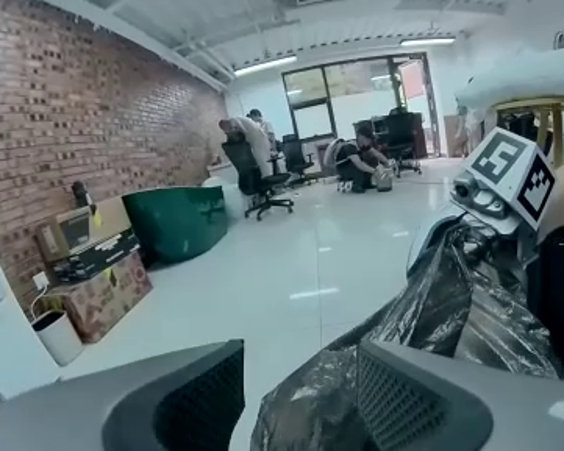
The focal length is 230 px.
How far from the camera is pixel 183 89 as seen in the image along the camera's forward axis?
322.2 centimetres

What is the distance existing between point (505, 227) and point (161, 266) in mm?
2267

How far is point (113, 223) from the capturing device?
4.551 feet

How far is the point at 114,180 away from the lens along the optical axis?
185.7 centimetres

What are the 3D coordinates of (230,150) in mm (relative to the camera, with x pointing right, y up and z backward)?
(-650, 941, -2866)

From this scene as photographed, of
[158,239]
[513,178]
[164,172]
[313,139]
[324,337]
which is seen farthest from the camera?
[313,139]

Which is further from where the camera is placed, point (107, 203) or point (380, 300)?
point (107, 203)

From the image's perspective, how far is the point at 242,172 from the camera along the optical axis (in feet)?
9.34

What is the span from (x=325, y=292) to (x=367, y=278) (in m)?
0.23

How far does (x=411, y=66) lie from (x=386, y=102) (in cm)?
115.0

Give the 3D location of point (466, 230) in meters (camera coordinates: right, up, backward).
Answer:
(0.206, -0.004, -0.221)

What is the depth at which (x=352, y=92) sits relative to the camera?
15.647 feet

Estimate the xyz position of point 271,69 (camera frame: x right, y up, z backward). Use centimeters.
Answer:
(-27.5, 344.7, -467.0)

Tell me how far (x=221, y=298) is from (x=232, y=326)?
0.29 meters

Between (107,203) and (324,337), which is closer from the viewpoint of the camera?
(324,337)

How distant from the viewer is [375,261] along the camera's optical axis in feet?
4.09

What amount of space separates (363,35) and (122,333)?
5869 millimetres

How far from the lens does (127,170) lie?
2028mm

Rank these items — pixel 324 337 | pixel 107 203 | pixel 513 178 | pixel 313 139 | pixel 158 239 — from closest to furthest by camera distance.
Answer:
pixel 513 178 < pixel 324 337 < pixel 107 203 < pixel 158 239 < pixel 313 139

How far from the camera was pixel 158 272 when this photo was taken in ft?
6.11

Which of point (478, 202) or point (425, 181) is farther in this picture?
point (425, 181)

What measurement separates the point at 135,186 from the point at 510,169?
257.9cm

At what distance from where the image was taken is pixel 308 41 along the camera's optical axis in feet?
13.12
